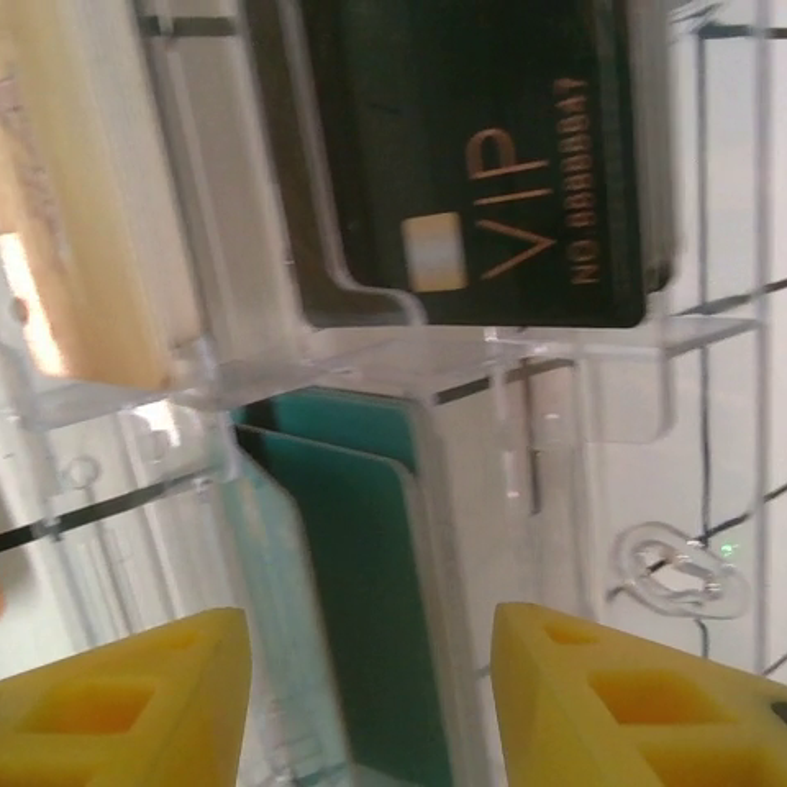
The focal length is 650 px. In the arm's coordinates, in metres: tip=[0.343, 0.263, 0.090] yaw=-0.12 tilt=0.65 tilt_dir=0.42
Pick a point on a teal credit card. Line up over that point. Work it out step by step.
Teal credit card: at (359, 500)
Going straight down, the gripper lands at: (284, 574)
Offset right in the image ≈ 0.004 m
Offset up in the image ≈ 0.018 m
Image right, in the arm's axes = (cos(yaw), sin(yaw)) = (cos(-0.12), sin(-0.12)) = (0.993, -0.120)
Image up, in the arm's axes = (-sin(yaw), cos(yaw)) = (0.120, 0.993)
Move = offset right × image right + offset up × image up = 0.004 × (0.993, -0.120) + 0.018 × (0.120, 0.993) = (0.006, 0.017) m
Goal = tip + move = (0.343, 0.263) + (0.006, 0.017) = (0.349, 0.280) m
Distance to move = √(0.006² + 0.017²) = 0.018 m
Already lined up (within 0.02 m)? 0.018 < 0.02, so yes
